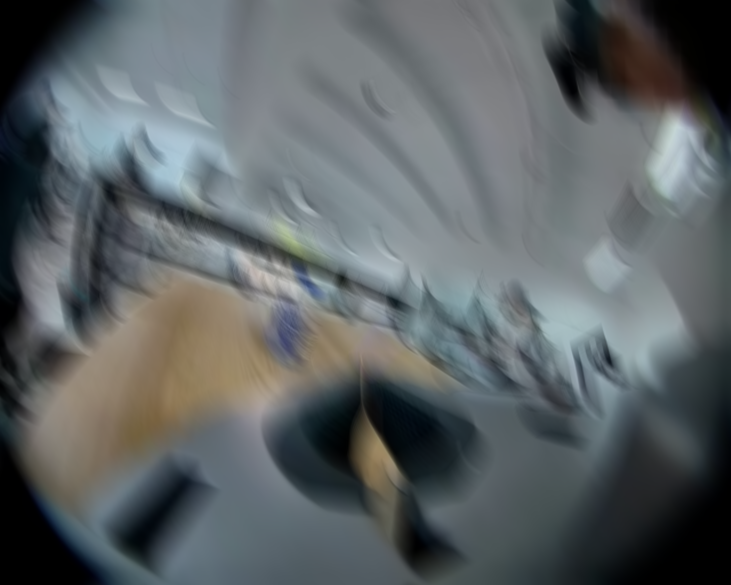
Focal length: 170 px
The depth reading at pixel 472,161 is 2.47 m.
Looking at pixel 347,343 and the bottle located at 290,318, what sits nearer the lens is the bottle located at 290,318.
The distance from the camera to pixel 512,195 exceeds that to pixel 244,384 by 2.37 m.
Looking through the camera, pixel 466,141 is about 2.11 m away.
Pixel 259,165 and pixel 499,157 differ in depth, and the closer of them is pixel 499,157.
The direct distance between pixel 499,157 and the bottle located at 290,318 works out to 3.70 m.
